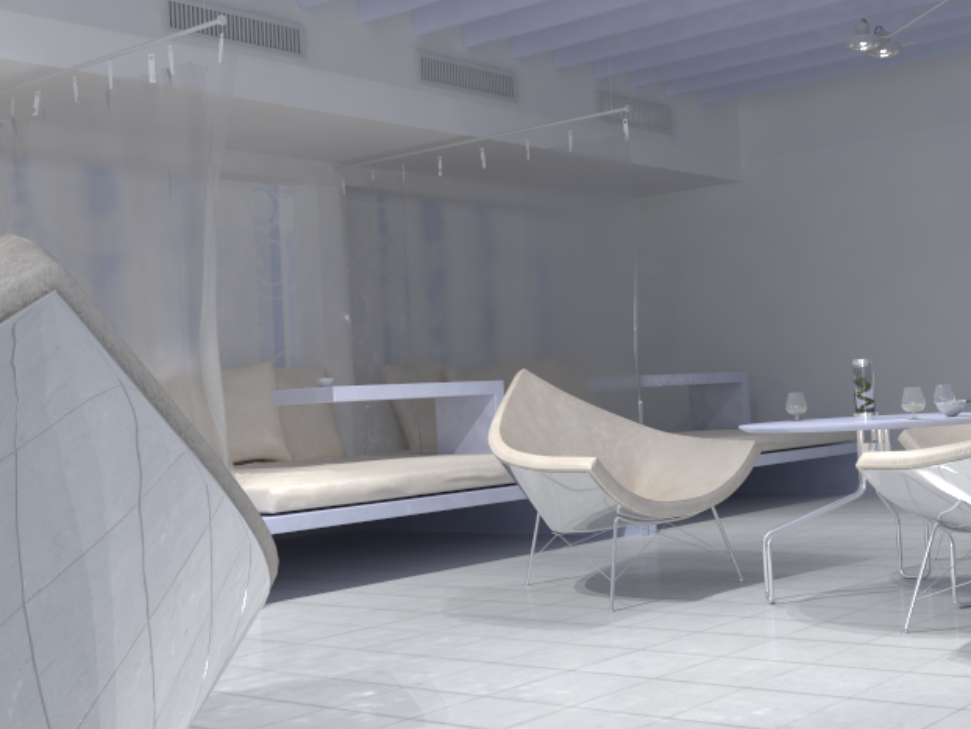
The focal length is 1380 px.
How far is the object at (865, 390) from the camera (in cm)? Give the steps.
Endpoints: (862, 357), (866, 415)
Actual size ~ 17.7 cm
Size in pixels = sqrt((866 - 862)**2 + (415 - 357)**2) = 58 px
Depth = focal length * actual size / size in pixels = 1380 * 17.7 / 58 = 421.1 cm
